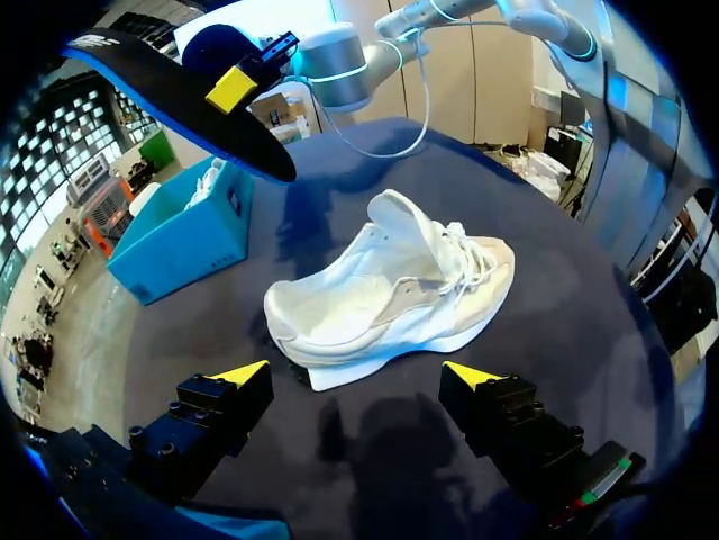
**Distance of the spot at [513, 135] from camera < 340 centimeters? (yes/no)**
yes

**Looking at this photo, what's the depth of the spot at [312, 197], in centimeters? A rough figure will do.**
49 centimeters

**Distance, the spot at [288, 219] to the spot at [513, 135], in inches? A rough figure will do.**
118 inches

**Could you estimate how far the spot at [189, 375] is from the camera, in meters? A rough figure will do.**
0.26 meters

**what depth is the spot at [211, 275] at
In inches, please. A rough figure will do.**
15 inches

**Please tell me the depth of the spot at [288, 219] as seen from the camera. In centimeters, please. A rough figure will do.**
45 centimeters

